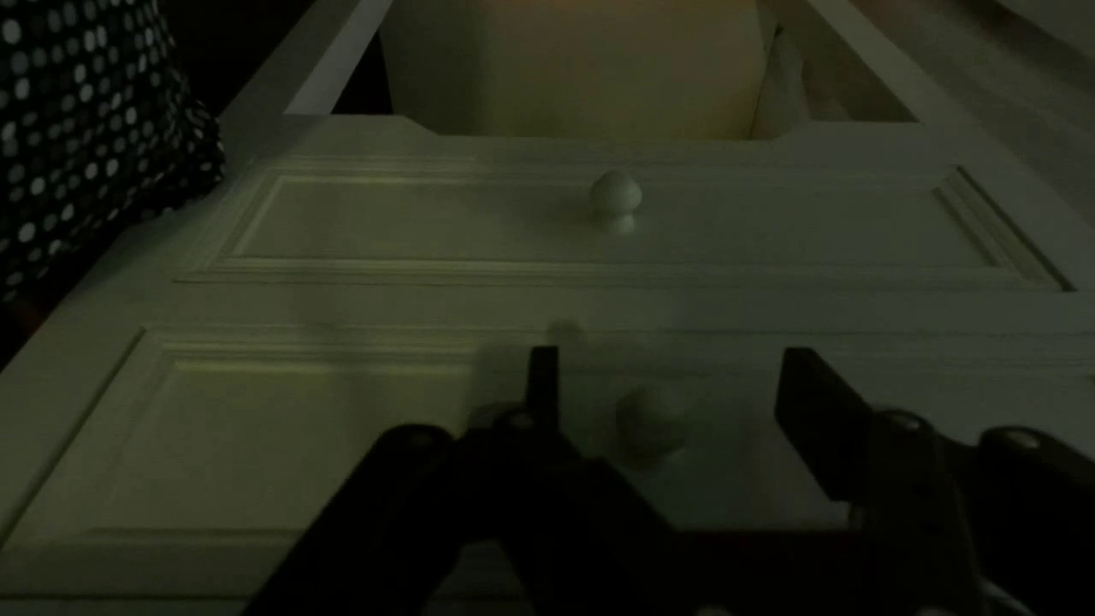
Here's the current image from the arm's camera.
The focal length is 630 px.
How wide does the round pale knob near (x=613, y=193) measure? (in cm) Digits only. 1.8
Checking: how far is the round pale knob near (x=613, y=193) from my camera right now? (in cm) Digits only. 23.0
